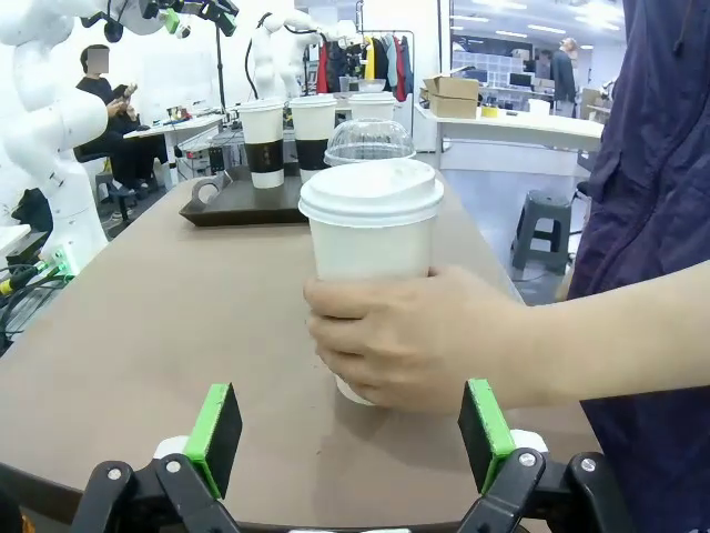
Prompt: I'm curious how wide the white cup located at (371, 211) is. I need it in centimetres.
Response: Probably around 7.1 centimetres.

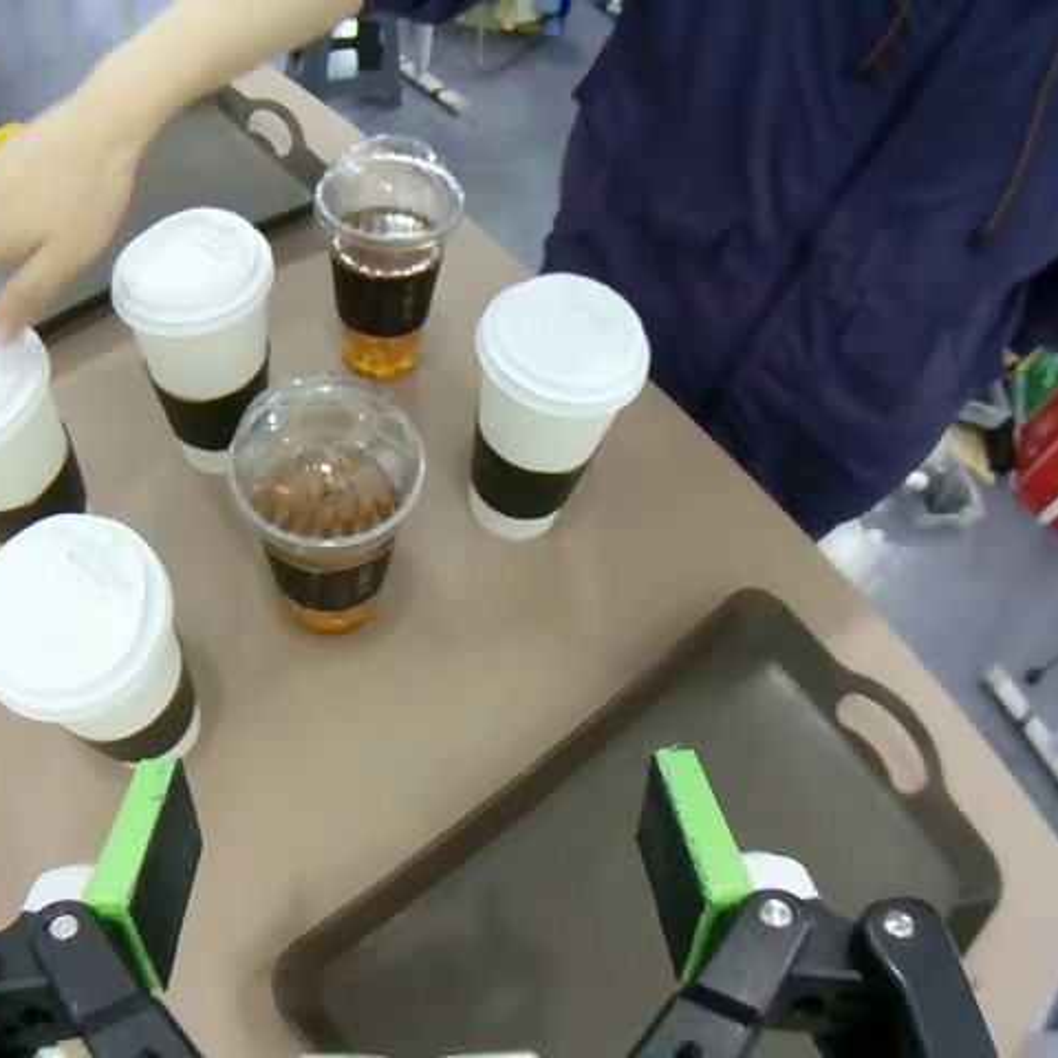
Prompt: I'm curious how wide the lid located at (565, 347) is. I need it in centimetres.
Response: Probably around 8.7 centimetres.

